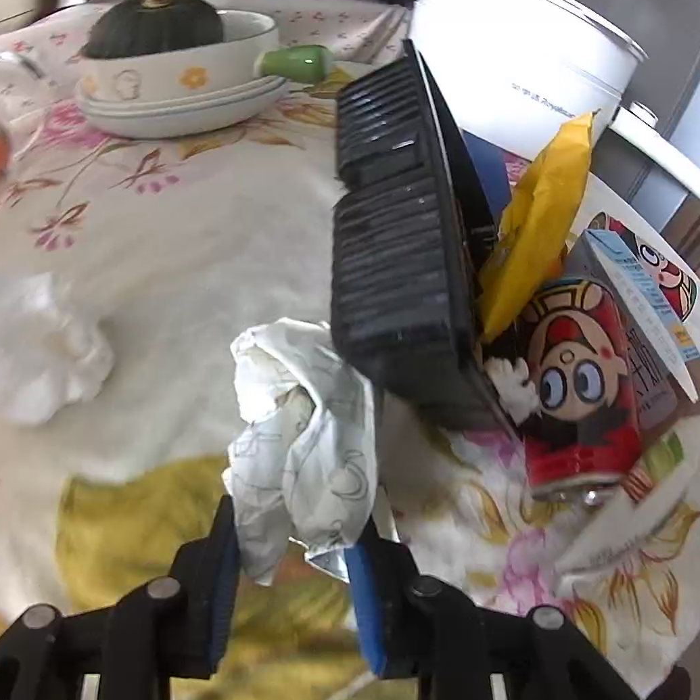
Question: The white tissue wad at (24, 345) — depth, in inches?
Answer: 4.8 inches.

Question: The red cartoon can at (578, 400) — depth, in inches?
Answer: 4.8 inches.

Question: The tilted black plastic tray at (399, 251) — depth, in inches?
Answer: 3.0 inches.

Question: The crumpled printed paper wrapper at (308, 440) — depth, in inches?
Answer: 4.0 inches.

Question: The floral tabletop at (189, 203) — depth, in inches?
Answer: 8.2 inches.

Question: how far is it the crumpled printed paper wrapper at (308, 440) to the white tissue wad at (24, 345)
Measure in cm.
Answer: 10.3 centimeters.

